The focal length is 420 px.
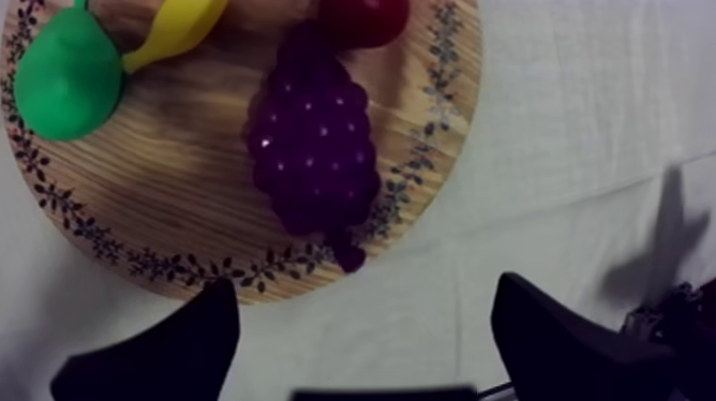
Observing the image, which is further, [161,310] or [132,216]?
[161,310]

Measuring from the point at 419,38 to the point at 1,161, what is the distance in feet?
1.01

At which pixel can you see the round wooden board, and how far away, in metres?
(190,181), 0.248 metres

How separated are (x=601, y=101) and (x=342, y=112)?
8.54 inches

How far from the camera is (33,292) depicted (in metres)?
0.25

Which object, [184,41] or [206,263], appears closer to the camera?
[184,41]

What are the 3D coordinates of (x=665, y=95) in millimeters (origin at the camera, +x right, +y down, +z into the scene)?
(277, -95, 289)

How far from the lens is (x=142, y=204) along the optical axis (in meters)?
0.24

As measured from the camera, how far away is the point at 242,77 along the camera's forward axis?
237 mm

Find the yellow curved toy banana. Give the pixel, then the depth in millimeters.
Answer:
(174, 27), 196 millimeters

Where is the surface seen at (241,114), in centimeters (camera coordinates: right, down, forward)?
(-7.1, -5.3, 24.2)

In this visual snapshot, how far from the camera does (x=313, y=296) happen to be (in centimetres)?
28.4

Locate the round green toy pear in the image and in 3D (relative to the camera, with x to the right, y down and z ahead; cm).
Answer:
(62, 84), at (-14.9, -5.9, 16.5)

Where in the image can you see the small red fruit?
[367,12]

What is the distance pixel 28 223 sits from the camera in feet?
0.77

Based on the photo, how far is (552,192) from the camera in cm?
29.3

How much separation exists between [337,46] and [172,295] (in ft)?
0.64

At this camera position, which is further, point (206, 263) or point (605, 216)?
point (605, 216)

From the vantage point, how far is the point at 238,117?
0.24 m

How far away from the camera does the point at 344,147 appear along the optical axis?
206mm

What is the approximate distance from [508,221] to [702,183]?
10.18 inches
